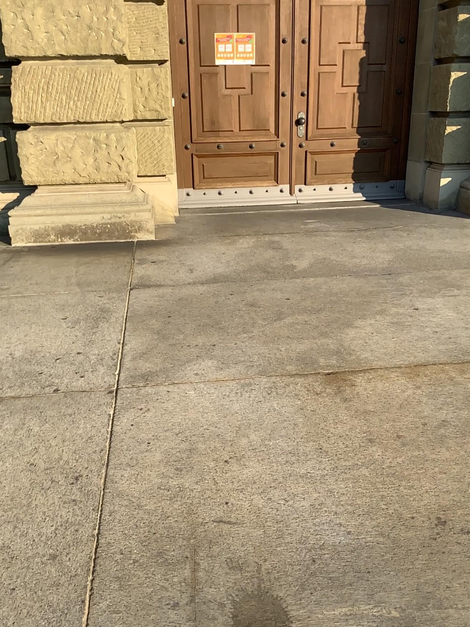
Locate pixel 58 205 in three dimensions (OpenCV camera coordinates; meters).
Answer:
(-1.51, -0.92, 4.82)

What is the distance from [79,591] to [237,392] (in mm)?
1107

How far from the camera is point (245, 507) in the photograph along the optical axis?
1.74m

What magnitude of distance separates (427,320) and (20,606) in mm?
2451

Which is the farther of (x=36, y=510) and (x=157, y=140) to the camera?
(x=157, y=140)

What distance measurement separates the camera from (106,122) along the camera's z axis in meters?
4.81

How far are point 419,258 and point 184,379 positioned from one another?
2459 mm

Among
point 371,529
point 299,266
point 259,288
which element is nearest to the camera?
point 371,529

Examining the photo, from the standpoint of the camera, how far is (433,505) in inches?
68.2

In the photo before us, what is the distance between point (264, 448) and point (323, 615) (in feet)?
2.30

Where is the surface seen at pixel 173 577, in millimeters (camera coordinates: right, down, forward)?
(-160, 686, 1493)

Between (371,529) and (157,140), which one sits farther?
(157,140)

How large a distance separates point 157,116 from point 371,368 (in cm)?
322

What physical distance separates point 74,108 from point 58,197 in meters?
0.75

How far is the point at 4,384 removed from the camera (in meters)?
2.52

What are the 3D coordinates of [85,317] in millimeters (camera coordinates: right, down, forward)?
(-856, 23, 3245)

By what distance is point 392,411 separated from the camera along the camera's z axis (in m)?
2.25

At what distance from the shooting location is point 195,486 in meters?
1.84

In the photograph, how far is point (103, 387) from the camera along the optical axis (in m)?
2.48

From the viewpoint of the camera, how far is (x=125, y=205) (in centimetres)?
489

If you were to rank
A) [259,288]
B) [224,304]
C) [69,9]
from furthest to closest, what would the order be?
[69,9], [259,288], [224,304]

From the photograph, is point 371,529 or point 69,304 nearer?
point 371,529

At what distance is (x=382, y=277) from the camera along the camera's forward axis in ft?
12.7
